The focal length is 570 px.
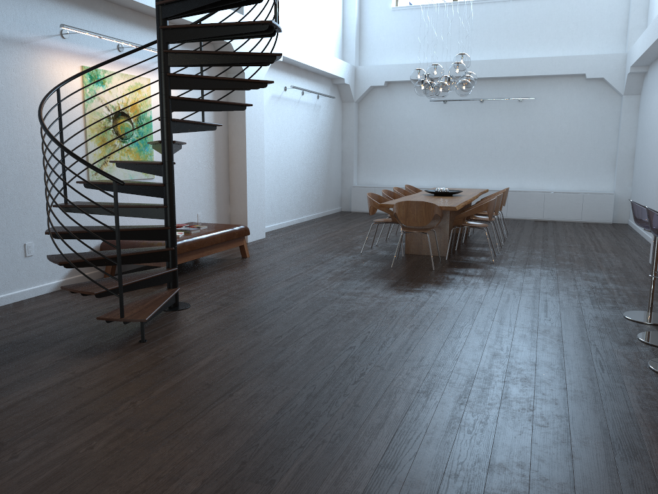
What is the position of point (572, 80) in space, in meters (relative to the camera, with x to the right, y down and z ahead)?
(5.05, -3.46, 11.84)

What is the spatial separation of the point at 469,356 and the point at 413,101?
10012 mm

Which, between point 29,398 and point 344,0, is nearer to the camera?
point 29,398

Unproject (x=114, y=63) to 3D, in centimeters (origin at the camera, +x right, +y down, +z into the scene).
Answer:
(-239, -204, 632)

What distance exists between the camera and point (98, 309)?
507cm

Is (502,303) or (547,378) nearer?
(547,378)

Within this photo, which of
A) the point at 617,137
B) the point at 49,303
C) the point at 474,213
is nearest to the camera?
the point at 49,303

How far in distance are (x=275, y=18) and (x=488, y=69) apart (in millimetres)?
8579

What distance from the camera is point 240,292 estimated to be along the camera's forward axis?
5734mm

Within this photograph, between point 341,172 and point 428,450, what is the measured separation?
36.8ft

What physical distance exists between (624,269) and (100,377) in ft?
20.2

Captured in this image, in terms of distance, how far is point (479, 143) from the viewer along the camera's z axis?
499 inches

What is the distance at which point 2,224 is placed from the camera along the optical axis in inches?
203

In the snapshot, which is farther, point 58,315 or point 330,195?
point 330,195

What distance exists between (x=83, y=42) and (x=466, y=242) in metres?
6.05

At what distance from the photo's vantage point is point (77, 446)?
107 inches

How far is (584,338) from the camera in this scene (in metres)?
4.36

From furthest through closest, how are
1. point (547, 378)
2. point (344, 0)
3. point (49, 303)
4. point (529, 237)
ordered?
point (344, 0)
point (529, 237)
point (49, 303)
point (547, 378)

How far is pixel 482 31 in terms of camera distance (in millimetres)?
12303

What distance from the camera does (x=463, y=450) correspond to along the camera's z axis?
8.89ft

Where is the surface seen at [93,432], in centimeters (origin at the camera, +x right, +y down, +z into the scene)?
(-118, 93, 286)

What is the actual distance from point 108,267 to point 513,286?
14.5ft

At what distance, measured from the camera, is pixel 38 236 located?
5.52 metres
